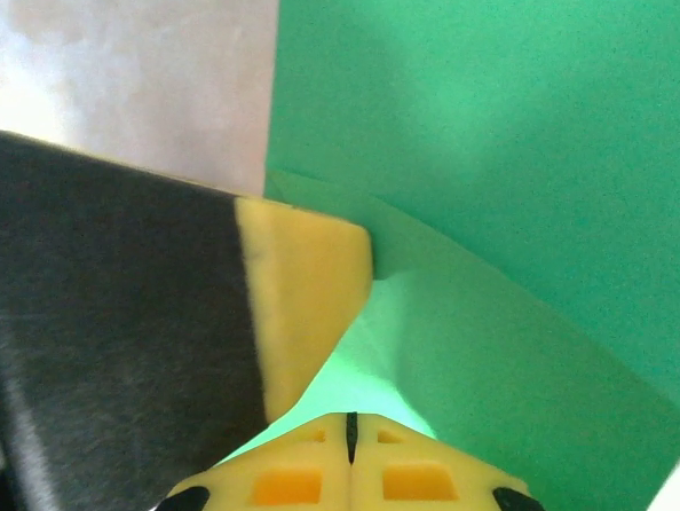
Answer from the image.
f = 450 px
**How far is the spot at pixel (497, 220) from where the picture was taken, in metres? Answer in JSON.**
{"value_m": 0.085}

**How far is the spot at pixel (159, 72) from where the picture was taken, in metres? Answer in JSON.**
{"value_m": 0.116}

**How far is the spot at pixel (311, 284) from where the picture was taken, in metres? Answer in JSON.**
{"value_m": 0.073}

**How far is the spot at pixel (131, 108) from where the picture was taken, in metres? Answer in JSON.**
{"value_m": 0.125}

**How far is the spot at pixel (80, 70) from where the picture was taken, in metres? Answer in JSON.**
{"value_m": 0.130}

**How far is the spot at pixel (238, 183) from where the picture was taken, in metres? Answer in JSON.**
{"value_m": 0.113}

